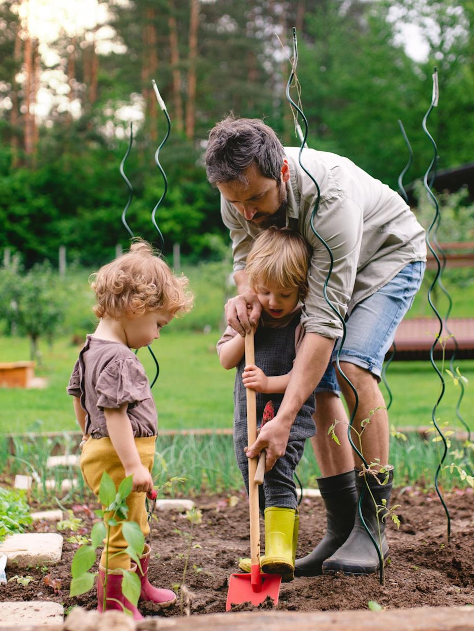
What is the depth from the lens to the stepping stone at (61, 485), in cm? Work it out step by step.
Edge pixels: (44, 486), (78, 484)
Physical size across the view ≈ 16.4 cm
Size in pixels = √((78 − 44)² + (486 − 484)²) = 34 px
Focal length ≈ 640 px
Distance from the camera = focal length × physical size / size in pixels = 640 × 16.4 / 34 = 308.7 cm
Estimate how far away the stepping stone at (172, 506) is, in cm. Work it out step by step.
Edge pixels: (154, 505), (195, 505)
Physical size across the view ≈ 18.3 cm
Size in pixels = 195 − 154 = 41 px
Distance from the camera = focal length × physical size / size in pixels = 640 × 18.3 / 41 = 285.7 cm
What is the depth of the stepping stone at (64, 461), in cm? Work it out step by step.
Edge pixels: (46, 462), (79, 460)
Physical size across the view ≈ 17.1 cm
Size in pixels = √((79 − 46)² + (462 − 460)²) = 33 px
Distance from the camera = focal length × physical size / size in pixels = 640 × 17.1 / 33 = 331.6 cm
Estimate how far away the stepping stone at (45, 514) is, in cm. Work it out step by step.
Edge pixels: (30, 517), (63, 513)
Physical size across the view ≈ 13.8 cm
Size in pixels = √((63 − 30)² + (517 − 513)²) = 33 px
Distance from the camera = focal length × physical size / size in pixels = 640 × 13.8 / 33 = 267.6 cm
